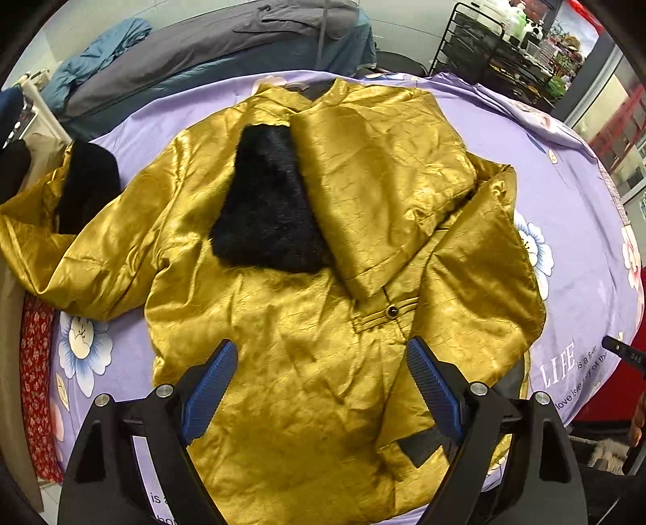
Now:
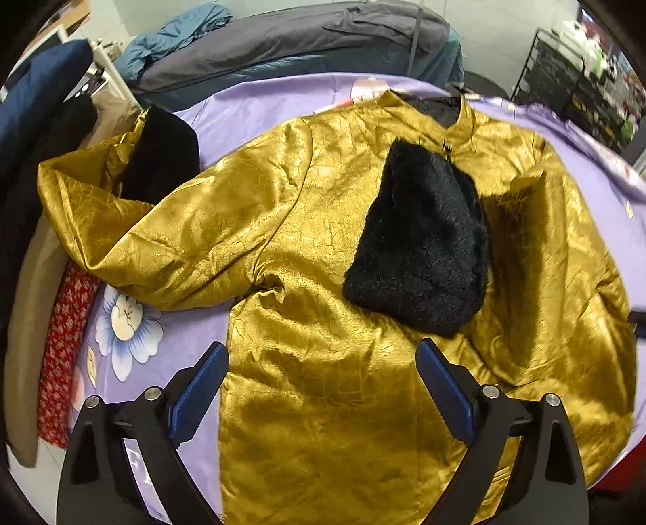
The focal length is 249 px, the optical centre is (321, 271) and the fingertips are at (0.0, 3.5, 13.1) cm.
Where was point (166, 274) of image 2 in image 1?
[98, 285]
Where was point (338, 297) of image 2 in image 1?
[213, 265]
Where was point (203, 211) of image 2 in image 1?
[116, 225]
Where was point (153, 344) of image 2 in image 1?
[106, 354]
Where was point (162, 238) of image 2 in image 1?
[88, 254]
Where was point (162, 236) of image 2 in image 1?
[88, 253]
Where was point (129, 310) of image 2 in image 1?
[82, 330]
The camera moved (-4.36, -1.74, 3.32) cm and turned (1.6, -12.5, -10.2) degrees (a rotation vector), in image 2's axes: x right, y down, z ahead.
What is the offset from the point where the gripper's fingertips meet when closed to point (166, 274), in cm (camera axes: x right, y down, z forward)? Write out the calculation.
Same point in image 1: (98, 285)
Lens distortion: too large to triangulate
Depth ≈ 16.9 cm
Right of the camera ≈ -12.3 cm
Down from the camera ≈ 0.3 cm
Offset = (right, down, depth) - fingertips = (-12.3, 0.3, 16.9) - (0.0, 3.5, 13.1) = (-12.3, -3.2, 3.8) cm
Would closing now pinch that exact spot? no
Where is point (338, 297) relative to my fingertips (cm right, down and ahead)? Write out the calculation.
Same point in image 1: (213, 265)
Lens distortion: too large to triangulate
Depth ≈ 18.0 cm
Right of the camera = (x - centre x) * depth / focal length = (338 - 321) * 18.0 / 249 = 1.2 cm
Down from the camera = (y - centre y) * depth / focal length = (297 - 271) * 18.0 / 249 = 1.9 cm
Offset = (right, down, depth) - fingertips = (1.2, 1.9, 18.0) - (0.0, 3.5, 13.1) = (1.2, -1.6, 4.9) cm
Would closing now pinch that exact spot? no
